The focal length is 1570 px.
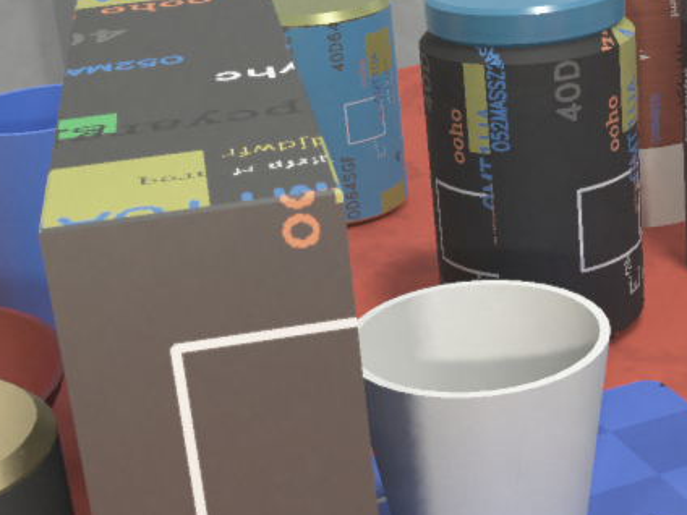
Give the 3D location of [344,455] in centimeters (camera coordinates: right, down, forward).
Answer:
(0.0, 3.8, 30.6)

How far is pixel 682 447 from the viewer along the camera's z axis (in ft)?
1.82

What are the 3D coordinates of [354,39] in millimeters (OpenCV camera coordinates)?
(5, -104, 751)

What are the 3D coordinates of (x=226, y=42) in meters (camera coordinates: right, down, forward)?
(-0.029, -0.053, 0.393)

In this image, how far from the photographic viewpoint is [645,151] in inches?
28.86

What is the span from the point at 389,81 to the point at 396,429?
1.139ft

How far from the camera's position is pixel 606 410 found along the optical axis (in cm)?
58.5

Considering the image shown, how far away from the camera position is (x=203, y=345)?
0.29 metres

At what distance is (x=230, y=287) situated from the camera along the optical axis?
0.29m

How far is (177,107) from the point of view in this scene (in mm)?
344

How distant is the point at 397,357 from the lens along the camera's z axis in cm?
50.5

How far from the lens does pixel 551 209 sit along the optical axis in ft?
1.98

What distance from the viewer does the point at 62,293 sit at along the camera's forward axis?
0.939 feet
